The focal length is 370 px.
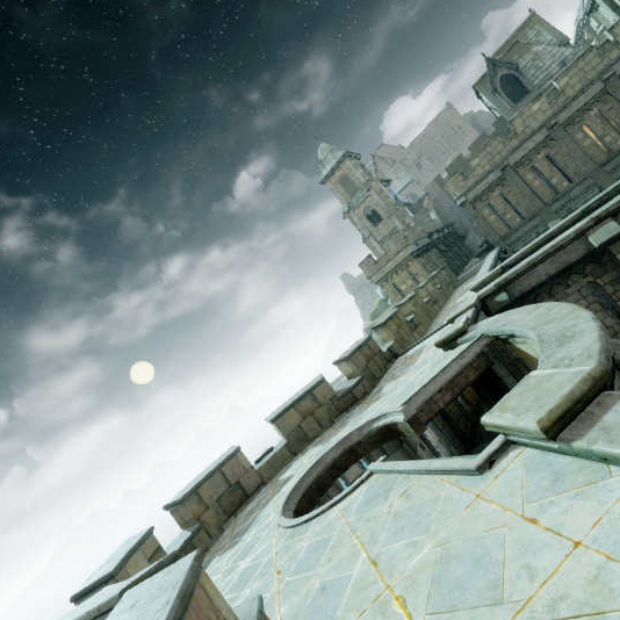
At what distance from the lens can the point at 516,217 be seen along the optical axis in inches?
1016

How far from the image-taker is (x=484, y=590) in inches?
106

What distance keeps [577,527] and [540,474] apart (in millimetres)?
772

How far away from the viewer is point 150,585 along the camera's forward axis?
2.76m

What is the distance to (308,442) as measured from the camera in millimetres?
11936

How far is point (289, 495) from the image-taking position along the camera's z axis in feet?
27.3

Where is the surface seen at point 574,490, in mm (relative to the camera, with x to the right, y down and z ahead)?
(2108, 1441, 2952)

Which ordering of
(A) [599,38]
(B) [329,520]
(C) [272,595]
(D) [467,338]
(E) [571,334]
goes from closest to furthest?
(C) [272,595], (E) [571,334], (B) [329,520], (D) [467,338], (A) [599,38]

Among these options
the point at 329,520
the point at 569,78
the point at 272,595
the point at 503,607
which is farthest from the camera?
the point at 569,78

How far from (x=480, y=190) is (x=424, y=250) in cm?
686

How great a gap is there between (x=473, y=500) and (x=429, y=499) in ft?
2.26

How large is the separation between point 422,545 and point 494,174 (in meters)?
27.2

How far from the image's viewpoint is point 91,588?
592 centimetres

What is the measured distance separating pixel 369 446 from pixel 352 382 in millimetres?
3326

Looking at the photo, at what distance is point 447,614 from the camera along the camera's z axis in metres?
2.72

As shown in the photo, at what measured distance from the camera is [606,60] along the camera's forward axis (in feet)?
70.9

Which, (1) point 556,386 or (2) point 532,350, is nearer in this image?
(1) point 556,386

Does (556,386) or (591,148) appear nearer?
(556,386)

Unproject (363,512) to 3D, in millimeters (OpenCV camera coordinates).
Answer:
(757, 2825, 5108)

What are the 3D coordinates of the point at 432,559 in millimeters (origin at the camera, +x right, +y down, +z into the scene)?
(1126, 2285, 3359)

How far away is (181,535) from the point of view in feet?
29.8

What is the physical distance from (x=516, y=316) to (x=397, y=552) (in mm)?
5908

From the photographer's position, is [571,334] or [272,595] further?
[571,334]
